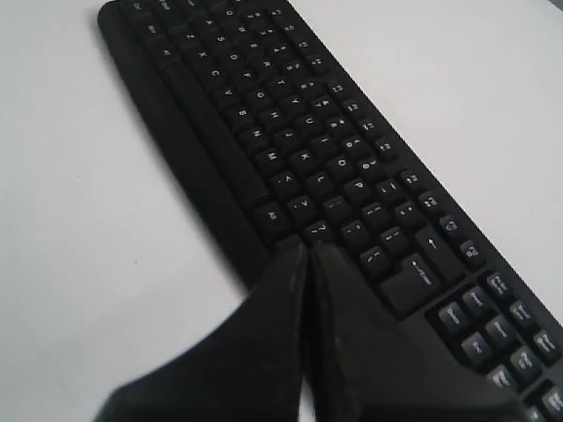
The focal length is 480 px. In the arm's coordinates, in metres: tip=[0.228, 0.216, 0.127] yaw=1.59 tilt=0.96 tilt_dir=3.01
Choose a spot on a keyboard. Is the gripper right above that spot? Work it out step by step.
Keyboard: at (279, 151)
Where the gripper would land: (231, 397)
Gap right in the image ≈ 0.017 m
Gap up in the image ≈ 0.142 m
Image right, in the arm's axes = (cos(yaw), sin(yaw)) = (cos(1.59), sin(1.59)) = (-0.019, 1.000)
Image up, in the arm's axes = (-sin(yaw), cos(yaw)) = (-1.000, -0.019)
Move = gap right × image right + gap up × image up = 0.017 × (-0.019, 1.000) + 0.142 × (-1.000, -0.019) = (-0.142, 0.014) m
Goal = tip + move = (0.228, 0.216) + (-0.142, 0.014) = (0.086, 0.230) m
Length of the move = √((-0.142)² + 0.014²) = 0.143 m
Lined up (within 0.02 m)? 0.143 ≥ 0.02, so no
